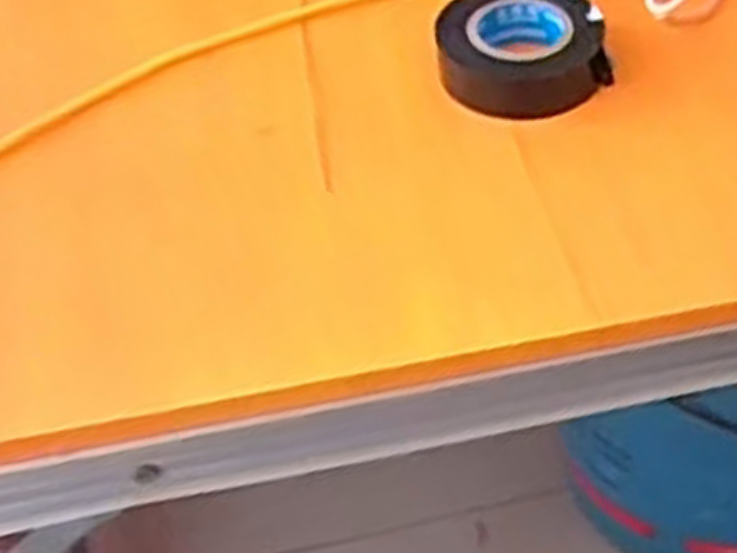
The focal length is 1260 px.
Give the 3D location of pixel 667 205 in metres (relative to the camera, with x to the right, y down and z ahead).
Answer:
(0.100, -0.025, 0.417)

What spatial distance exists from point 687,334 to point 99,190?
0.663 ft

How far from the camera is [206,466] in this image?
0.40 meters

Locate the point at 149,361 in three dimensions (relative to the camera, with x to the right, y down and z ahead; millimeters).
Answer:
(-63, 26, 397)

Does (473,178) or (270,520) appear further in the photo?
(270,520)

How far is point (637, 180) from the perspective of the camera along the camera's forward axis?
0.43 metres

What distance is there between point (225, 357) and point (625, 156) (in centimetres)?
15.3

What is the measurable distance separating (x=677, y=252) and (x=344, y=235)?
0.355 feet

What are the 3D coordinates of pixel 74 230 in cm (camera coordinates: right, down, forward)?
(-9.2, -1.4, 44.0)

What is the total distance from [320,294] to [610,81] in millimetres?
138

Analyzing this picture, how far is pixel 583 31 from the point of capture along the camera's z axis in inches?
18.14

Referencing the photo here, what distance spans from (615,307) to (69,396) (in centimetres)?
16.3

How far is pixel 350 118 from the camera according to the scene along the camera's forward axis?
0.46 m

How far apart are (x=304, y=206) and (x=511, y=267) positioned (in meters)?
0.07

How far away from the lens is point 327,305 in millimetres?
400

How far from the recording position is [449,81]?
46.3 cm

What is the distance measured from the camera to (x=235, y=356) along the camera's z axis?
0.39 m

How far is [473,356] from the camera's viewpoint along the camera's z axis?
0.38 meters

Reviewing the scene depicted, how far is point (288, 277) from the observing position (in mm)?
412
